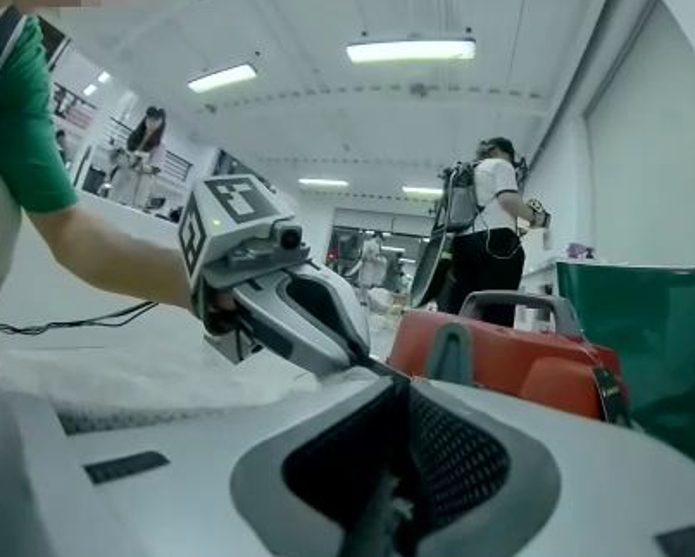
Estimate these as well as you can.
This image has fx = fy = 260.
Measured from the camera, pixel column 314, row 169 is 5.6m away.
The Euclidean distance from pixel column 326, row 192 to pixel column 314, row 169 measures 0.6m.
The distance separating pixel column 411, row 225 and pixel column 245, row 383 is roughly 4.8m.
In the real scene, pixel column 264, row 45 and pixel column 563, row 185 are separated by 3.8m, point to point.
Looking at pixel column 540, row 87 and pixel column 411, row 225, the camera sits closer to pixel column 540, row 87.
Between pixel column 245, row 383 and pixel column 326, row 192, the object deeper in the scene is pixel column 326, row 192.
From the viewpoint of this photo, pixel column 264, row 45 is 2.4m away.
